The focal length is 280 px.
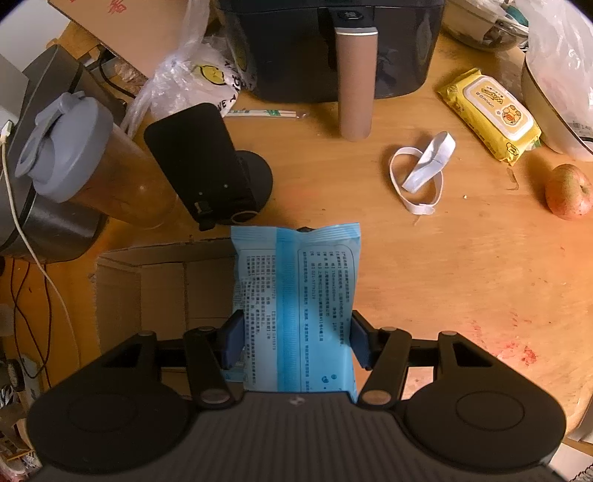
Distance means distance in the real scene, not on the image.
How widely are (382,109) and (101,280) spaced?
37.3 cm

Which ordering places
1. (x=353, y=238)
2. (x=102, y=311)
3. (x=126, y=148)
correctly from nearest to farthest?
(x=353, y=238) < (x=126, y=148) < (x=102, y=311)

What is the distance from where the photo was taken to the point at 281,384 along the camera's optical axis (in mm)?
120

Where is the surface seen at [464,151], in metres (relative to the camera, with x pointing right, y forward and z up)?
(0.207, 0.276, 0.121)

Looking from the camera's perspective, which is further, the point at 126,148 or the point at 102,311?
the point at 102,311

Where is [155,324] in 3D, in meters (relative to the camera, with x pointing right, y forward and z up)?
(-0.159, 0.277, -0.085)

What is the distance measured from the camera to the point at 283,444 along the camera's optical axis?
0.04 metres

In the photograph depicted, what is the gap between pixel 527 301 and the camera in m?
0.23

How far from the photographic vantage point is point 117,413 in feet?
0.14

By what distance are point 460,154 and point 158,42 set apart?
44.6cm

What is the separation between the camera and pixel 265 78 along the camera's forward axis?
26.7cm

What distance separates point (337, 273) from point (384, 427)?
8.9 centimetres

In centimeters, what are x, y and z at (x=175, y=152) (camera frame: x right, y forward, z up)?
(-9.3, 19.2, 7.6)

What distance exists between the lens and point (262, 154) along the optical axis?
0.30m

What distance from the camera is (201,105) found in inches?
6.58

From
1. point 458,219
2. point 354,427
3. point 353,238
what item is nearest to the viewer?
point 354,427

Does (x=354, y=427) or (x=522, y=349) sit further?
(x=522, y=349)

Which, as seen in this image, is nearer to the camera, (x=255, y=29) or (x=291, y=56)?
(x=255, y=29)

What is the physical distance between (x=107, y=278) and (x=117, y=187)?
3.98 inches

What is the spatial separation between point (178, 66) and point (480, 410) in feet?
1.11

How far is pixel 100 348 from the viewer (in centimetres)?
21.1

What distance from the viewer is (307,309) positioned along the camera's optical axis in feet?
0.42

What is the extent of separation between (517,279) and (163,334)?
0.41 meters
